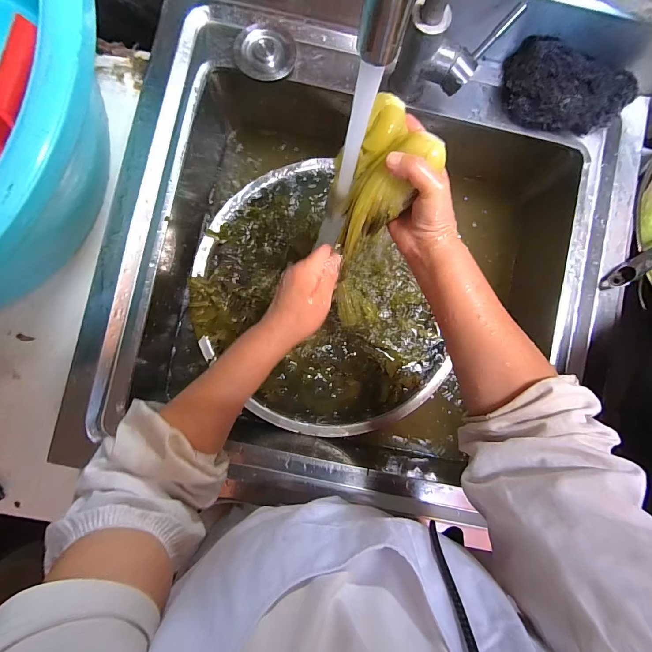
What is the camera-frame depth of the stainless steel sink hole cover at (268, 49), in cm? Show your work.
Opposite edges: (233, 53), (297, 53)
Physical size across the view: about 8.6 cm
Apparent size = 297 - 233 = 64 px
Focal length: about 340 px
Depth = focal length * physical size / apparent size = 340 * 8.6 / 64 = 45.7 cm
